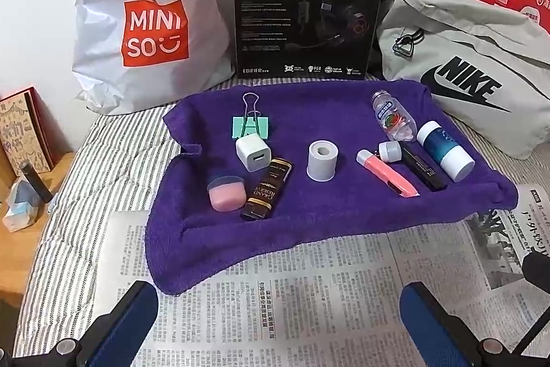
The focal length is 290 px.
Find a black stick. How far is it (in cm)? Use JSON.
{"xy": [423, 168], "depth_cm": 29.6}
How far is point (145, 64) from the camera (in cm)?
31.0
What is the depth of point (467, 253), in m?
0.247
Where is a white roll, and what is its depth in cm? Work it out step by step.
Position in the image: (323, 160)
Opposite edges: (320, 181), (324, 140)
Apparent size = sqrt((324 - 320)^2 + (181 - 140)^2) = 41 px
Physical size: about 4.2 cm
Distance = focal length * physical size / apparent size = 290 * 4.2 / 41 = 29.7 cm
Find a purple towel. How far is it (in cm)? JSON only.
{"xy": [331, 212], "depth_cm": 23.2}
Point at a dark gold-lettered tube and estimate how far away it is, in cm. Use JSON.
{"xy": [266, 189], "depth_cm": 27.4}
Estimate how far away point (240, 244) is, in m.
0.228
